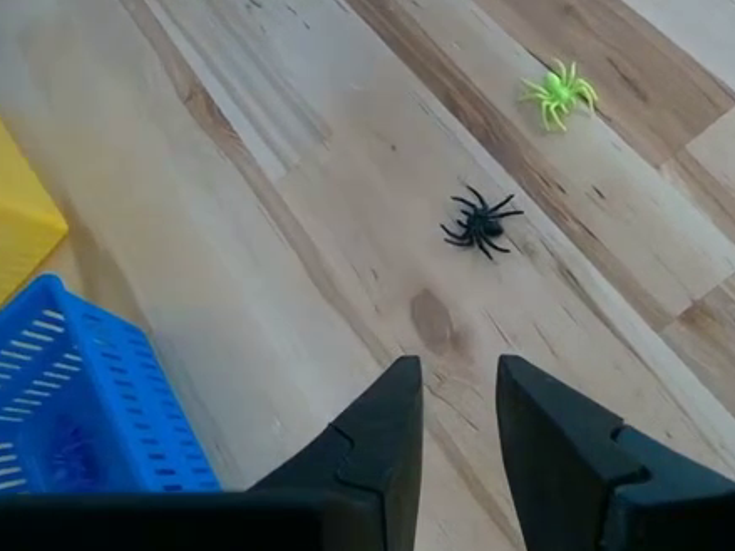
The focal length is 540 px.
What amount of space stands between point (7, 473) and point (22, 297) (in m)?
0.102

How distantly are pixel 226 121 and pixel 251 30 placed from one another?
2.14 inches

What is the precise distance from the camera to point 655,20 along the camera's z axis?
0.737 feet

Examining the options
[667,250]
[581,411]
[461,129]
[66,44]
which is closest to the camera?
[581,411]

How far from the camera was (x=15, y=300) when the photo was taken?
0.239 metres

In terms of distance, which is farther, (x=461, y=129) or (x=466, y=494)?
(x=461, y=129)

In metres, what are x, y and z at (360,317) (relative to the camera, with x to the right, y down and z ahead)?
(-0.002, 0.019, 0.244)

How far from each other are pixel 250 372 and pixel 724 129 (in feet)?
0.747

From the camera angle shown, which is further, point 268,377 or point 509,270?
point 268,377

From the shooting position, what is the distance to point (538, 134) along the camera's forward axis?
0.763ft

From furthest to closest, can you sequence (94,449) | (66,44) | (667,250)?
(66,44) > (94,449) > (667,250)

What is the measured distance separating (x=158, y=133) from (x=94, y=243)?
71 millimetres

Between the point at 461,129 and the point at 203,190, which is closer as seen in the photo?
the point at 461,129

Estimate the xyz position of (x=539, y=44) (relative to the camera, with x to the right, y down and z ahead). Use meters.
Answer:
(0.078, -0.105, 0.242)

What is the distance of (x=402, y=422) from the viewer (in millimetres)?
74

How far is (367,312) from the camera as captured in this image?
9.57 inches

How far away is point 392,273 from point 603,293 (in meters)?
0.089

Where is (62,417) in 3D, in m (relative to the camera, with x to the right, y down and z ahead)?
(-0.154, 0.073, 0.287)

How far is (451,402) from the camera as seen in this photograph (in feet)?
0.723

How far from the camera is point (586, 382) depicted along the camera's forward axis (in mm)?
203

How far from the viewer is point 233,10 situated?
1.036 feet

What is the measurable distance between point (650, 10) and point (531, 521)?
0.761 ft

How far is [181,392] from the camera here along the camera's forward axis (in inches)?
10.62
